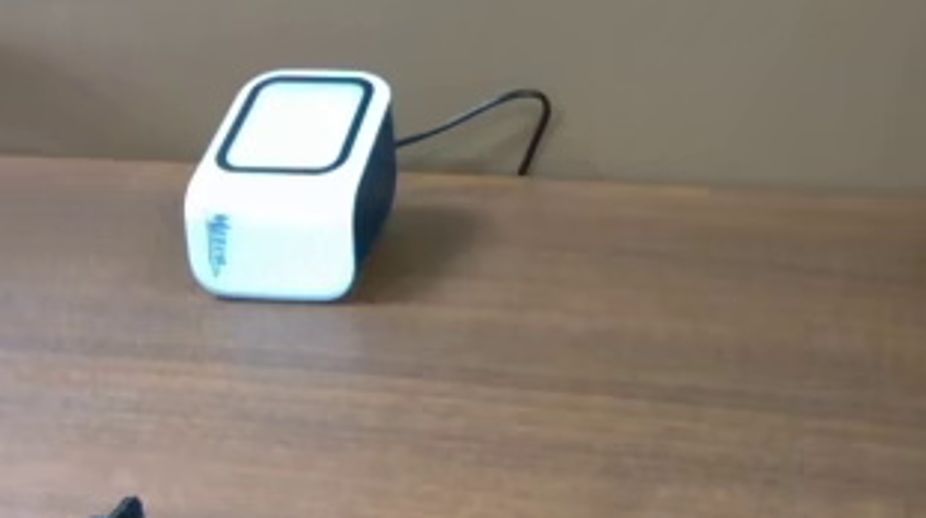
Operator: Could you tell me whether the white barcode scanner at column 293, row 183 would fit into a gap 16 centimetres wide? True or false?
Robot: True
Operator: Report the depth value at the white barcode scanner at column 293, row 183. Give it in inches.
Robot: 19.1 inches
